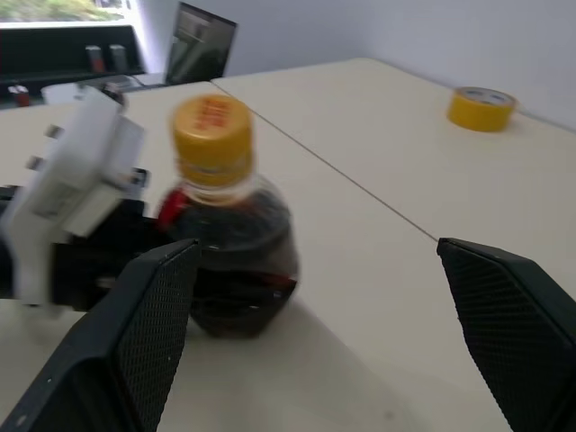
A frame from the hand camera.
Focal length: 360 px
<question>Which of the point at (x=303, y=321) and the point at (x=422, y=233) is the camera farther from?</question>
<answer>The point at (x=422, y=233) is more distant.</answer>
<question>So which is further, the point at (x=251, y=173) or the point at (x=169, y=368)?</question>
<answer>The point at (x=251, y=173) lies farther out.</answer>
<question>So how far away from us is the point at (x=485, y=259) in this picture?</question>
<answer>Its depth is about 8.0 cm.</answer>
<question>Give the depth of the point at (x=69, y=207) relative to the camera.</question>
<answer>About 12.6 cm.</answer>
<question>How much distance separates the camera from the point at (x=505, y=346)?</question>
<answer>Around 7.3 cm.</answer>
